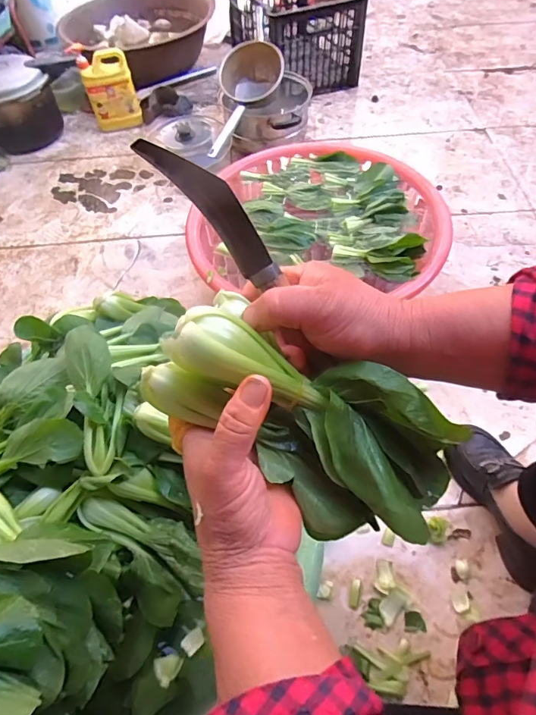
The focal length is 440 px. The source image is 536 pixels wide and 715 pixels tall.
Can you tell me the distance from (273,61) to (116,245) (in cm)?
63.1

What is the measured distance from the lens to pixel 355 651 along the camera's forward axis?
23.49 inches

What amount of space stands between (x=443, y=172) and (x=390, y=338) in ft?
3.646

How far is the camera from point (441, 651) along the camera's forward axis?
0.591 m

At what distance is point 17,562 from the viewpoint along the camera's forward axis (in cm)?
38.2

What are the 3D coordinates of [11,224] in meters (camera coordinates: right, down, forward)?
(-0.674, -0.352, 1.142)

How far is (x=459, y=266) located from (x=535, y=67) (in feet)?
3.166

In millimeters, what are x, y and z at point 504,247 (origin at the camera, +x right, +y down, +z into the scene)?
(559, -260, 1023)

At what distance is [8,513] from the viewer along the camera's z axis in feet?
1.531

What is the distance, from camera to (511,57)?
1453 millimetres

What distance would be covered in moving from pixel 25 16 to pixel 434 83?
1384 mm

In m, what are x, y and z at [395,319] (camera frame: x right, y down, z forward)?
(0.081, -0.024, 0.278)

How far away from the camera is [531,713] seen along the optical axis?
0.630 feet

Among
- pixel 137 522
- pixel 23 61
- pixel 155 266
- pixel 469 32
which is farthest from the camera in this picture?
pixel 469 32

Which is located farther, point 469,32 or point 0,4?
point 469,32

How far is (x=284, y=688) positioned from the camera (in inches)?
8.22

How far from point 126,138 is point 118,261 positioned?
512mm

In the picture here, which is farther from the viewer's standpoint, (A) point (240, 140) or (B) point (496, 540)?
(A) point (240, 140)

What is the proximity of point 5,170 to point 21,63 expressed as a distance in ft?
0.948

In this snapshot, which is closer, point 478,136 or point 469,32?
point 478,136

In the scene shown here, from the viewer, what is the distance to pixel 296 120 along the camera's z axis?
1116mm

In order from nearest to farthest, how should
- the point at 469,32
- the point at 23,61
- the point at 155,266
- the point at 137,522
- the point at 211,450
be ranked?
the point at 211,450
the point at 137,522
the point at 155,266
the point at 23,61
the point at 469,32

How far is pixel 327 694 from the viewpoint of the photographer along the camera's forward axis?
0.209 m
